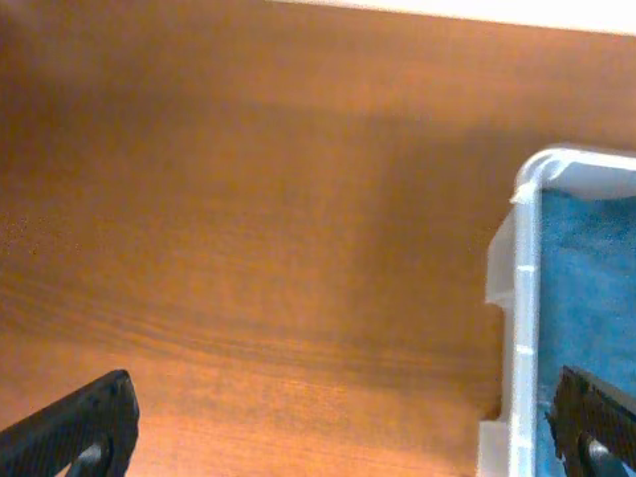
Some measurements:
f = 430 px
Determine if the end effector, advanced 10 cm along its pointing direction, would still be short of the container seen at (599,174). (Y/N) Y
lateral delta fingertips to the container right 17.2 cm
